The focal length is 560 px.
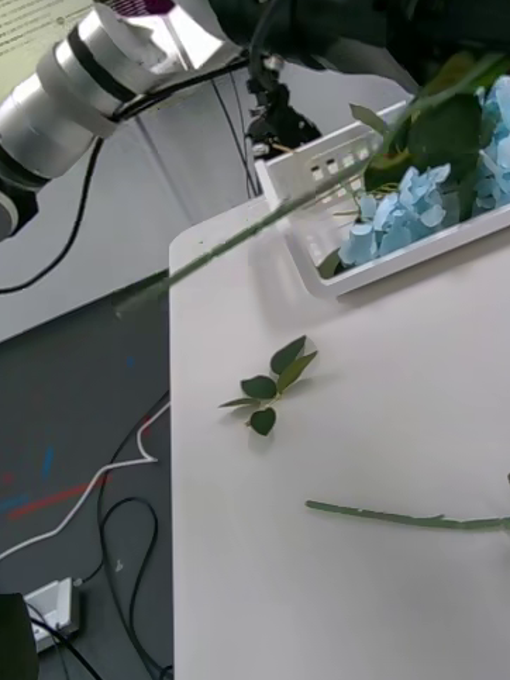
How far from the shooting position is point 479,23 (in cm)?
26.5

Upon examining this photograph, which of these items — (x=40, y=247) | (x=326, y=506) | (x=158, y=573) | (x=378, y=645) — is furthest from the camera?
(x=40, y=247)

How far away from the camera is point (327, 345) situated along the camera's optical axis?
63.8 centimetres

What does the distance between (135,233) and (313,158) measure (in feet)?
6.113

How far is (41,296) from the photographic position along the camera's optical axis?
105.79 inches

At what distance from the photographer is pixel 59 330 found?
271.4 cm

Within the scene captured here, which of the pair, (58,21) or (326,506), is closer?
(326,506)

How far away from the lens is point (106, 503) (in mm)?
1697

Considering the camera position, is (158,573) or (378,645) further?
(158,573)

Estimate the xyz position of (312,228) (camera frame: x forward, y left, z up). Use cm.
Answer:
(84.7, -8.8, 17.1)

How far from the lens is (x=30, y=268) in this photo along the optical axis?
2.589m

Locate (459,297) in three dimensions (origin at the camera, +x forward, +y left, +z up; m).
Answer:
(0.611, -0.228, 0.047)

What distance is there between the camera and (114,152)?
7.643 feet

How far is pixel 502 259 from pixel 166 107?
195.8cm

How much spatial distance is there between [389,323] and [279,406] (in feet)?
0.517

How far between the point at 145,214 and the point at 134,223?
0.224 ft

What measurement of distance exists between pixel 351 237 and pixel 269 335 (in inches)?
6.20

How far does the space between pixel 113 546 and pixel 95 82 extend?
4.623ft

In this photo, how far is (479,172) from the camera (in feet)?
2.141

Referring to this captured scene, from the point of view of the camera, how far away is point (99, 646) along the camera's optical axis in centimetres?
132.5

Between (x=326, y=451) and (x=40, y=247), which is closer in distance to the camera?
(x=326, y=451)

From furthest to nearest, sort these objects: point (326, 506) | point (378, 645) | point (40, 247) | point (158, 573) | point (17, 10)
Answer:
point (40, 247), point (17, 10), point (158, 573), point (326, 506), point (378, 645)

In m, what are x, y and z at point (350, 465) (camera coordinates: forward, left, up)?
(0.499, -0.086, -0.113)
